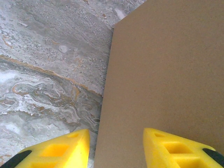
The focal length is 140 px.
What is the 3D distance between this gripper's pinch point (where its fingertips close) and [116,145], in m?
0.064

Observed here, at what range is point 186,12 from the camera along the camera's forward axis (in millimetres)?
101

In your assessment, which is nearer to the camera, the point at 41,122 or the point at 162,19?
the point at 162,19

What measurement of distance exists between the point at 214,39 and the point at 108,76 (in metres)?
0.141

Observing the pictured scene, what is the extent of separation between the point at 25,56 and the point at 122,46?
122 millimetres

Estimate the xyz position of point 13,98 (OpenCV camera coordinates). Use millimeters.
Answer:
(-119, 17, 162)

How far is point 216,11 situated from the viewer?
84 millimetres

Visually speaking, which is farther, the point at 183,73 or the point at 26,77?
the point at 26,77

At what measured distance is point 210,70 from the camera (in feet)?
0.261

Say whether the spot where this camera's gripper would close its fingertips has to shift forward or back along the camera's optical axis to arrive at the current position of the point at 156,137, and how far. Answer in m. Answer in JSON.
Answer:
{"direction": "back", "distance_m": 0.019}

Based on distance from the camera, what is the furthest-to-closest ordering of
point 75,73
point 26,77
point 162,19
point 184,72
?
point 75,73, point 26,77, point 162,19, point 184,72

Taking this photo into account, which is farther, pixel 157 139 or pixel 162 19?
pixel 162 19

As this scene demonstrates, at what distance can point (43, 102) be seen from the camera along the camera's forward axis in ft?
0.578

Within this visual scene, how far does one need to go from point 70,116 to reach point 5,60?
0.339 feet

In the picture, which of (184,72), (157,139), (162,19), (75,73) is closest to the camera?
(157,139)

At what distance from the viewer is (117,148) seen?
147 mm

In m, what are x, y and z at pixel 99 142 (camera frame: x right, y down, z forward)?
(-0.019, 0.082, 0.192)

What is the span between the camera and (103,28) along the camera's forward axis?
0.707ft

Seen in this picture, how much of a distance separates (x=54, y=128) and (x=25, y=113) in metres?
0.039

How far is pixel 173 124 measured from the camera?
93 mm

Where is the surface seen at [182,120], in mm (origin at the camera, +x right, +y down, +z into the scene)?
(45, 23, 88)

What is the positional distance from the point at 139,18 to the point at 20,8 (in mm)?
146

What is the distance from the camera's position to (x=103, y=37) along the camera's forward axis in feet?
0.707

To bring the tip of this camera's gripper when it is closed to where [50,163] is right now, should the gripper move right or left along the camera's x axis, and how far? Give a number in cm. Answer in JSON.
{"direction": "left", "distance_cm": 2.7}

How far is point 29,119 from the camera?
0.169 metres

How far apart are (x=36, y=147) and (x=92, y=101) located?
0.458 feet

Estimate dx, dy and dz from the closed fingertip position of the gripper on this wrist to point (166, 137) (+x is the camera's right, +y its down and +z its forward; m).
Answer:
(0.027, -0.006, -0.019)
